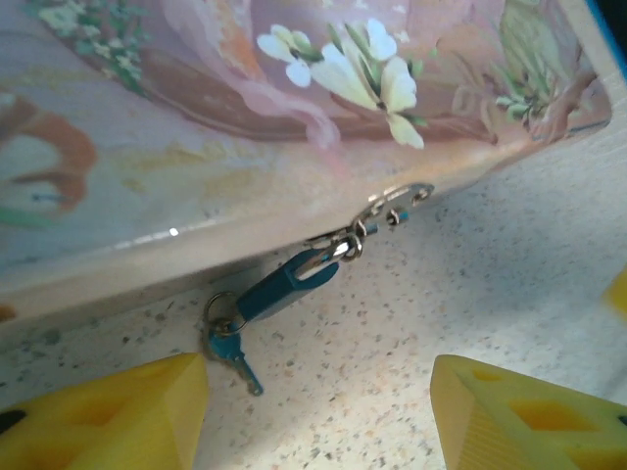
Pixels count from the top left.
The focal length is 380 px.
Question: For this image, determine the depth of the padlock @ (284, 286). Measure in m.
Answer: I'd say 0.104 meters.

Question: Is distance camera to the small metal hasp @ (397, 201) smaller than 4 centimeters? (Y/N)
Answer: N

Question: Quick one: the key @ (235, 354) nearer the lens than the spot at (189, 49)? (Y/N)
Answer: N

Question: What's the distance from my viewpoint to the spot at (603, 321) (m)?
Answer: Close to 0.252 meters.

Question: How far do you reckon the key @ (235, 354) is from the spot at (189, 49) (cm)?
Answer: I'd say 9.9 centimeters.

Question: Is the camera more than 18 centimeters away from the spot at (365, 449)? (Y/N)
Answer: N

